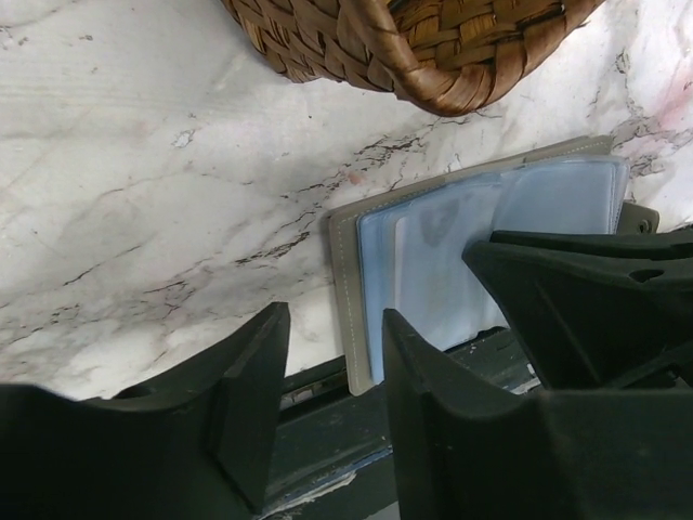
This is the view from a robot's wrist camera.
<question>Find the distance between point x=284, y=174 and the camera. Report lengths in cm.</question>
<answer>roughly 15.3 cm</answer>
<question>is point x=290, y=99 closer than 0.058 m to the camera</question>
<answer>nope</answer>
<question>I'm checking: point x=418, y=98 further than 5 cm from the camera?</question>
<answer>yep</answer>
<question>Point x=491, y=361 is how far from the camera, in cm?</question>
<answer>roughly 28.3 cm</answer>
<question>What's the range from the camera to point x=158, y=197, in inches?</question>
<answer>roughly 5.4 in</answer>
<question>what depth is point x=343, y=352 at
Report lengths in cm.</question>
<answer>roughly 21.0 cm</answer>
